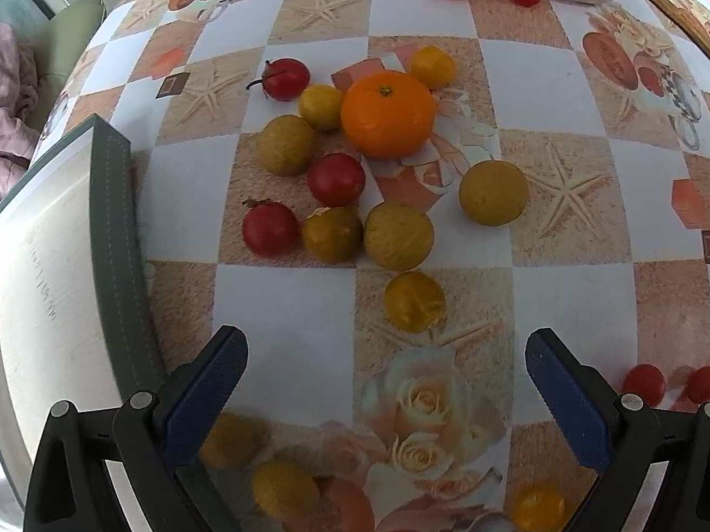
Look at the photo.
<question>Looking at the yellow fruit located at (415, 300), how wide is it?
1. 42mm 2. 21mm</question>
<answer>2</answer>
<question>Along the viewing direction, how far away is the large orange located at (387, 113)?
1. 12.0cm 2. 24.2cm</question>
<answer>1</answer>
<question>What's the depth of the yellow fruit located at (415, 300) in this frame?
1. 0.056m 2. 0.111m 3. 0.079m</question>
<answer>2</answer>
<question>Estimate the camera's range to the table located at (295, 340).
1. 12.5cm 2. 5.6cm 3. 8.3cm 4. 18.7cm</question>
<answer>1</answer>
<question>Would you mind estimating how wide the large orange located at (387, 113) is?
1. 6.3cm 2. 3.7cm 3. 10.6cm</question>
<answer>2</answer>
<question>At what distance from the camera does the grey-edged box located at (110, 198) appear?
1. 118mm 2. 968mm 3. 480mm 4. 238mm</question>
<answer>1</answer>
